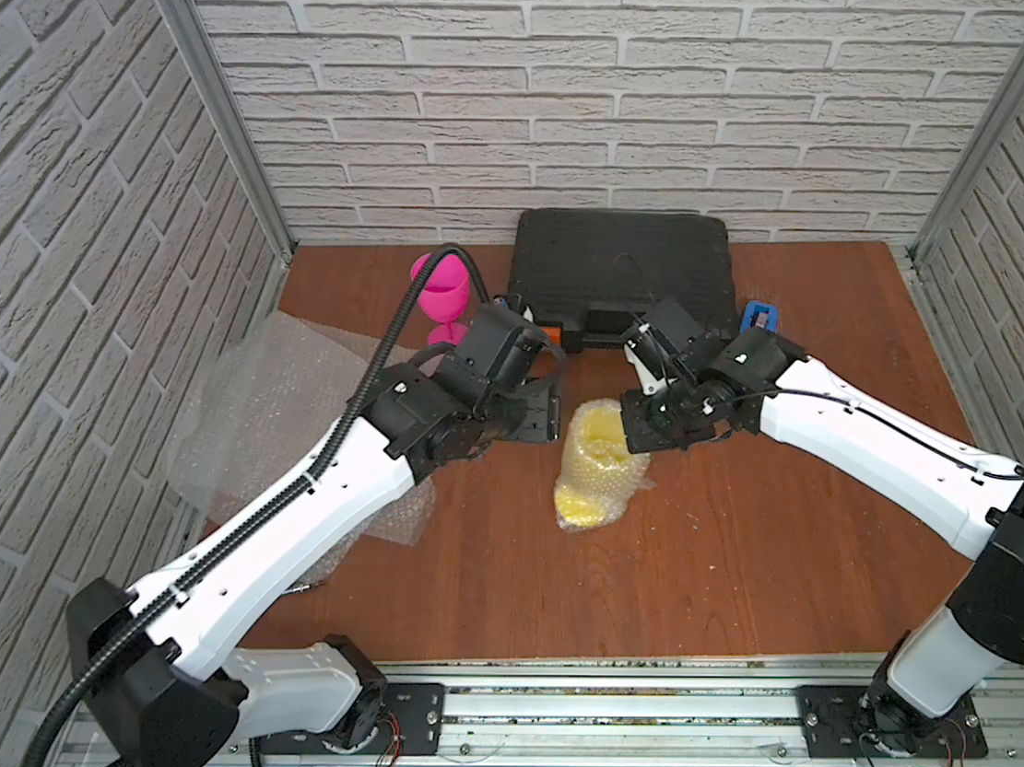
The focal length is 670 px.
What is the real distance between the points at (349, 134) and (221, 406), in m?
0.469
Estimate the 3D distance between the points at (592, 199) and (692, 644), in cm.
72.7
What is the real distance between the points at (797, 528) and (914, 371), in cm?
35.8
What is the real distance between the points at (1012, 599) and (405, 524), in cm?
68.9
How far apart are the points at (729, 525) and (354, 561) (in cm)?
49.9
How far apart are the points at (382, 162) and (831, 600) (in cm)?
94.0
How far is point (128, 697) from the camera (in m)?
0.376
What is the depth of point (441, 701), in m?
0.764
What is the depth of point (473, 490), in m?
0.933
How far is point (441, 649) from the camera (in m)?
0.809
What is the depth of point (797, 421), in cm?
53.2
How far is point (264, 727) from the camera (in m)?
0.540
